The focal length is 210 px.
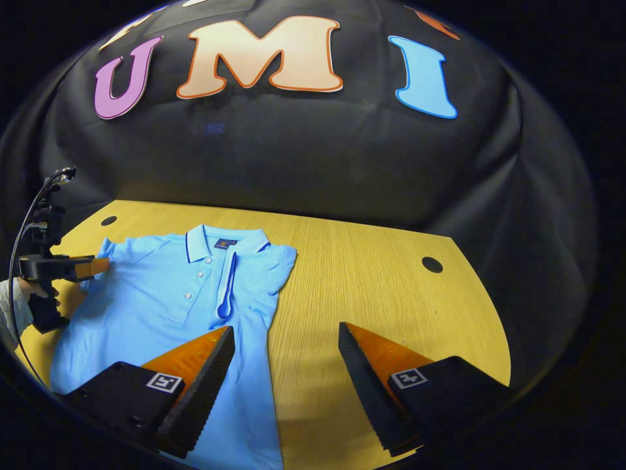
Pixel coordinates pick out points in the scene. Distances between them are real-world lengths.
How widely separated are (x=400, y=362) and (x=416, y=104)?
50.8cm

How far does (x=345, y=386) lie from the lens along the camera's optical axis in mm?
183

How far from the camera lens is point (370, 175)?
444mm

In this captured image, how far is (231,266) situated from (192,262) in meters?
0.077

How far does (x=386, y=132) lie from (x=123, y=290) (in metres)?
0.606

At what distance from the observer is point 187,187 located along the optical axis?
0.444m

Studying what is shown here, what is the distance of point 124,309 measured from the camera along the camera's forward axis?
0.197m

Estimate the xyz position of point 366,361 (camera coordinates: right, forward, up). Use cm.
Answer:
(3.2, 9.1, -7.7)

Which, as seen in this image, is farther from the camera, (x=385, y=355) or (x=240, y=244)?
(x=240, y=244)

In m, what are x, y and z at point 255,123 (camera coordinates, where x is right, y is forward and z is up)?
(-0.108, 0.358, 0.262)

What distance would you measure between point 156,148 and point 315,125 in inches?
15.07

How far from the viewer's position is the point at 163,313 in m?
0.221

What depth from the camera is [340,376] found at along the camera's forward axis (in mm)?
195

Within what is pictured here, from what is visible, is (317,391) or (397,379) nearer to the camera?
(397,379)

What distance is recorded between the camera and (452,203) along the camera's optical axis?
499mm

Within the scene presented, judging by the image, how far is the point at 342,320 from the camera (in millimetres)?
270

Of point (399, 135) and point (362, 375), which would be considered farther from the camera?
point (399, 135)

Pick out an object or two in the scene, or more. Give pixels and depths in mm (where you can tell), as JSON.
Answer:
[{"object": "wooden table", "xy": [379, 287], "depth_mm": 334}, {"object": "pale sleeve cuff", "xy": [3, 307]}, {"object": "cable", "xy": [18, 237]}]
